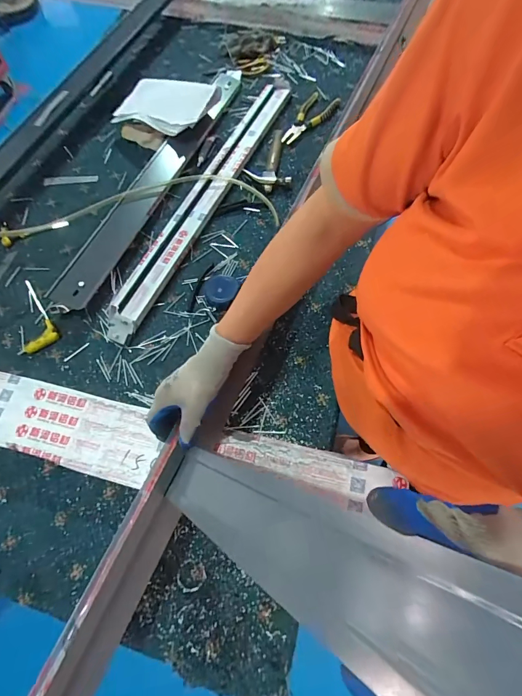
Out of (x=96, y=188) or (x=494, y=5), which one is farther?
(x=96, y=188)

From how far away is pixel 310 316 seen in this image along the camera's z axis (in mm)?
643

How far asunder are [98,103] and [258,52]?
1.530 ft

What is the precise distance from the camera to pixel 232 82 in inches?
36.21

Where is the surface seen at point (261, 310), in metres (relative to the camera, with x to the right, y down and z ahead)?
(0.001, -0.044, 0.406)

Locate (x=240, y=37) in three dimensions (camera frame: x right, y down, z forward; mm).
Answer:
(-57, -887, 996)

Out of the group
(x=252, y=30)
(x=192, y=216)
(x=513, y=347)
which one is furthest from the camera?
(x=252, y=30)

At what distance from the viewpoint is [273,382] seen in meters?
0.59

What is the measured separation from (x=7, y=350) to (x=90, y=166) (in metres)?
0.46

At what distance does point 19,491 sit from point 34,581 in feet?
0.43

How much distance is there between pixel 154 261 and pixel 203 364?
32.1 centimetres

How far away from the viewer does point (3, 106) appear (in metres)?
1.82

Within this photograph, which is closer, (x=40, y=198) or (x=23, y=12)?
(x=40, y=198)

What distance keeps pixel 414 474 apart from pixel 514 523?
0.829 ft

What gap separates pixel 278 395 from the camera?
1.909 ft

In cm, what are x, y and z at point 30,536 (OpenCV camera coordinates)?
(-34.0, 27.7, 50.5)

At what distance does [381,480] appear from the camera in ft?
1.55

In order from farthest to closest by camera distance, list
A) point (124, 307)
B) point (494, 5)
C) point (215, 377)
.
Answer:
point (124, 307) → point (215, 377) → point (494, 5)

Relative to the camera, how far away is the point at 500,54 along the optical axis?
16.3 cm

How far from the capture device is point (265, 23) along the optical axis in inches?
38.46

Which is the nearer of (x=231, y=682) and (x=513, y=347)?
(x=513, y=347)

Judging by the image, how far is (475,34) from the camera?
0.558 feet

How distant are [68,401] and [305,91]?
94.4 cm
